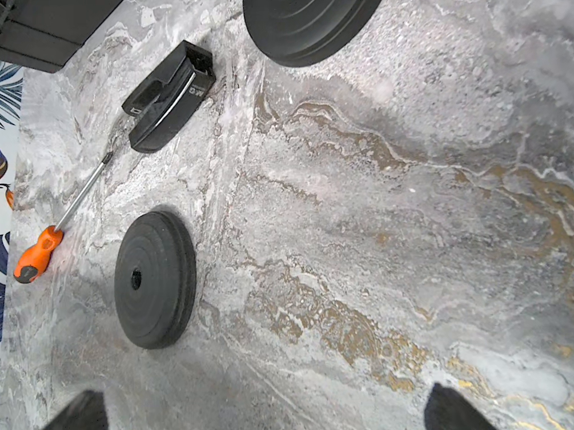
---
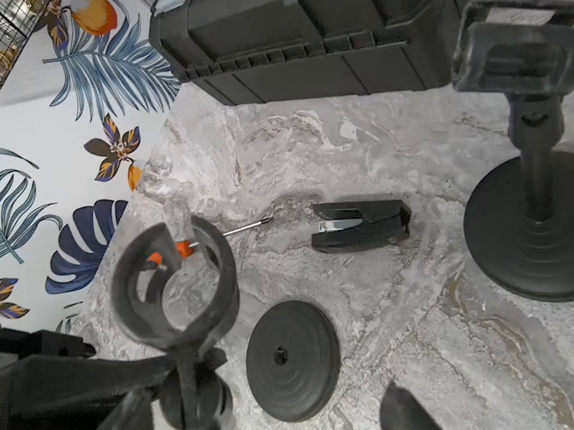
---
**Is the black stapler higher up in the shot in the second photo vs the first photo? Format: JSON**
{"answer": "no"}

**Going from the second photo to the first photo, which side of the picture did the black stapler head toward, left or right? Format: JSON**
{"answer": "left"}

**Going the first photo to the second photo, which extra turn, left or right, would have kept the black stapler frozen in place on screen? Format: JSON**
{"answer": "right"}

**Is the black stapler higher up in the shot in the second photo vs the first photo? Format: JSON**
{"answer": "no"}

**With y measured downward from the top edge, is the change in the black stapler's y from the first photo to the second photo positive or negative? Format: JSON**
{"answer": "positive"}

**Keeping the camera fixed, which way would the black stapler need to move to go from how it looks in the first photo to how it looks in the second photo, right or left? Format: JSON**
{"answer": "right"}

